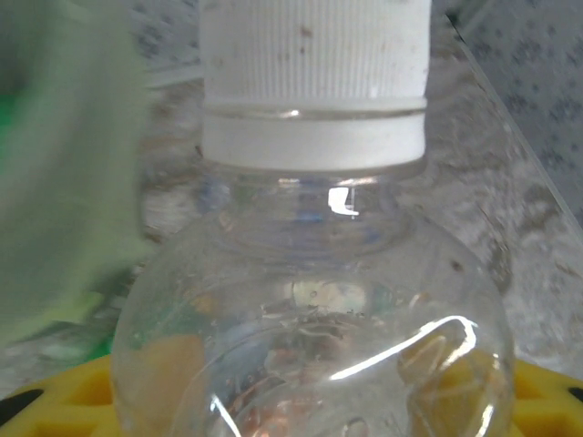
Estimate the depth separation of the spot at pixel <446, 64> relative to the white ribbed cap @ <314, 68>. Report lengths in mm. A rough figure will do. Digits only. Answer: 483
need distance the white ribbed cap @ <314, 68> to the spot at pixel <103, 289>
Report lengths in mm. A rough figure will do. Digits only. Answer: 329
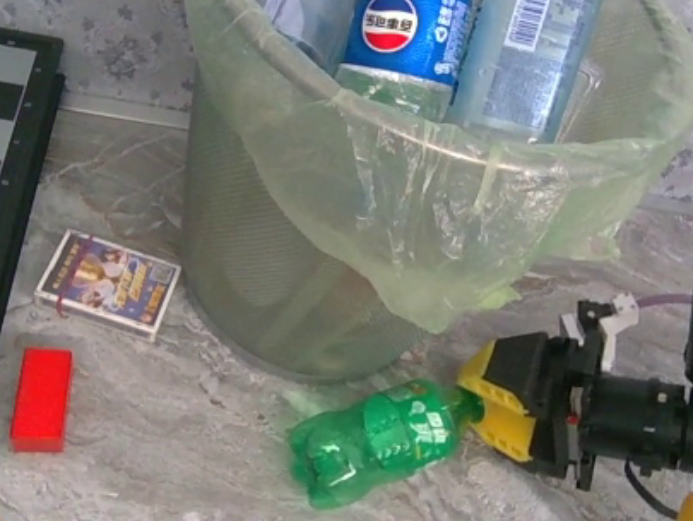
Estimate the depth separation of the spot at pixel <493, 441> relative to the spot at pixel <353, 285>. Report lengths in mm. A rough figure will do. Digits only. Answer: 116
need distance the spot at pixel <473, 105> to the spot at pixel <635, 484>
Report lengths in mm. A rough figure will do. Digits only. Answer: 333
